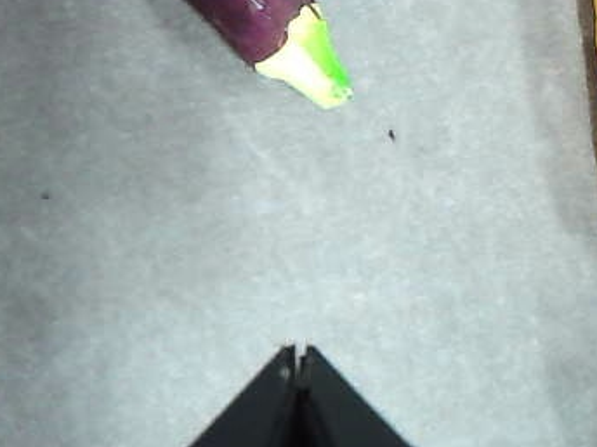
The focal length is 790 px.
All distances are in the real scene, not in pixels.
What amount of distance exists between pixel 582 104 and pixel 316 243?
0.407 feet

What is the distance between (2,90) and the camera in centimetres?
23.6

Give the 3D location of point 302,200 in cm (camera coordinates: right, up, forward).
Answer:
(0.1, 0.8, 26.2)

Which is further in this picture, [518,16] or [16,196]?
[518,16]

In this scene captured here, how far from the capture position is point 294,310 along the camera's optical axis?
256 millimetres

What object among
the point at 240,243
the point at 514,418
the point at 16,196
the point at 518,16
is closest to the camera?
the point at 16,196

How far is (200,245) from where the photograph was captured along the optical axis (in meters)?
0.249

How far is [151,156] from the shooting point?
9.75 inches

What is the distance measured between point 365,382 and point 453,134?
0.095 metres

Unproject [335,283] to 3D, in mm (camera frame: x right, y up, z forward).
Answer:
(12, -20, 262)

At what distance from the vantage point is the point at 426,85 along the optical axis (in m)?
0.283

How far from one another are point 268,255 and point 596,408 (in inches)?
5.31

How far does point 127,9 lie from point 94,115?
0.037 m

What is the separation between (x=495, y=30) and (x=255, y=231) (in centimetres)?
12.3

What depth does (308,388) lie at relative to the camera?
113 mm

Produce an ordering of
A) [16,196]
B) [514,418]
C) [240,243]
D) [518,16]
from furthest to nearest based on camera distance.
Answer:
[518,16]
[514,418]
[240,243]
[16,196]

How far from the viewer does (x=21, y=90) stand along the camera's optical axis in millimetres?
238

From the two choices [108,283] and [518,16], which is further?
[518,16]

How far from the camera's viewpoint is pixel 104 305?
0.237m

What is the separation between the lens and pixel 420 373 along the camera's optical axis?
0.877ft

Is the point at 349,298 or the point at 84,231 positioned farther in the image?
the point at 349,298

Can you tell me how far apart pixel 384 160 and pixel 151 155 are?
0.264ft

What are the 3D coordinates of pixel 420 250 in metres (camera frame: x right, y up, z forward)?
(0.043, -0.009, 0.274)
